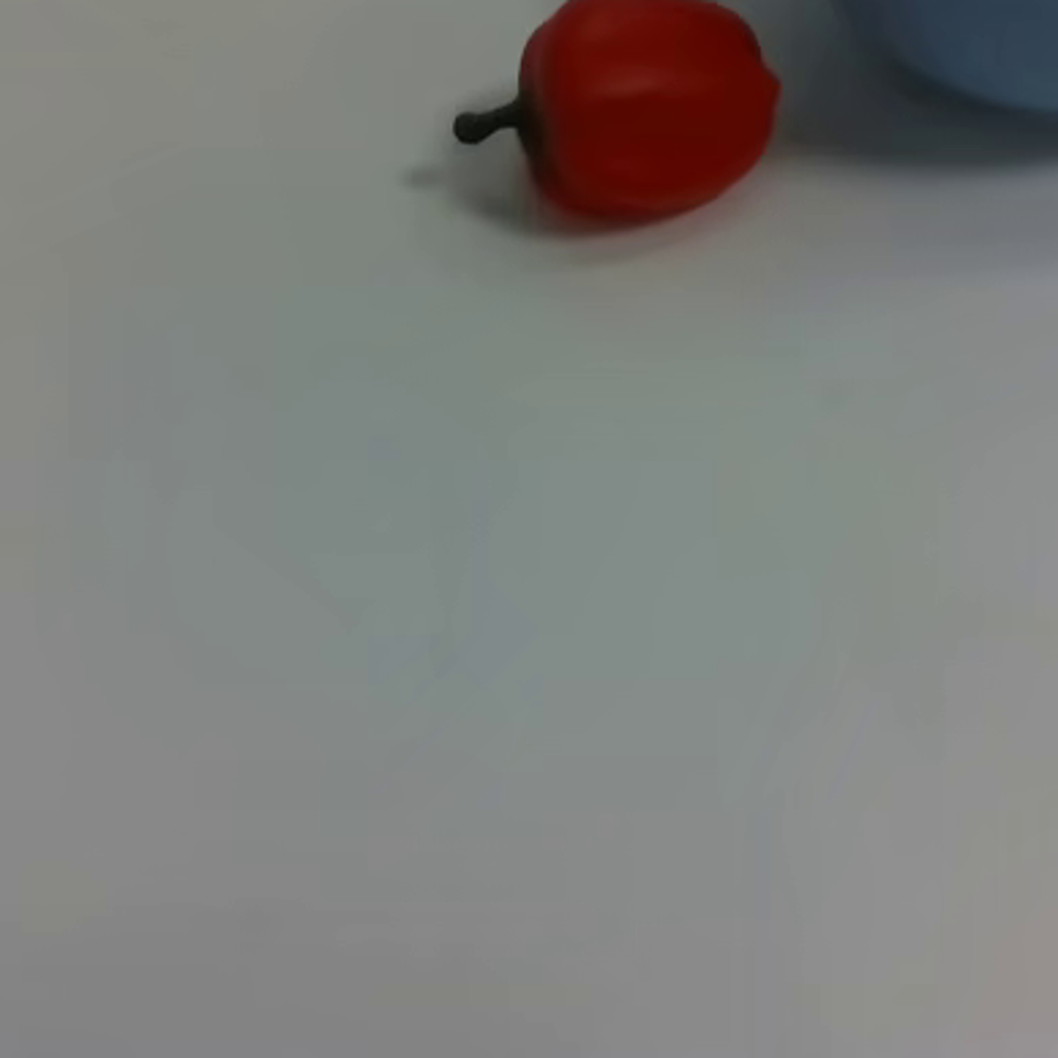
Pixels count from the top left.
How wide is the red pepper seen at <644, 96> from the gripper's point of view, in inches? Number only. 2.9
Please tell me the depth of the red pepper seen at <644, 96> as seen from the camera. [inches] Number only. 18.7
